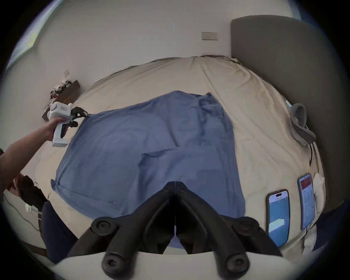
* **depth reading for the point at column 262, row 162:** 19.0 cm.
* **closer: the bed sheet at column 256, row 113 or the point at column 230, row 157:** The point at column 230, row 157.
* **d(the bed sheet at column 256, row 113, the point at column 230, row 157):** 21.6 cm.
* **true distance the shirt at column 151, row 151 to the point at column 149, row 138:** 4.3 cm.
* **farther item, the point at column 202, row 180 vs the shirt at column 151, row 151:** The shirt at column 151, row 151.
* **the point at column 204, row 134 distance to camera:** 26.3 cm.
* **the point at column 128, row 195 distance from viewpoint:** 19.7 cm.
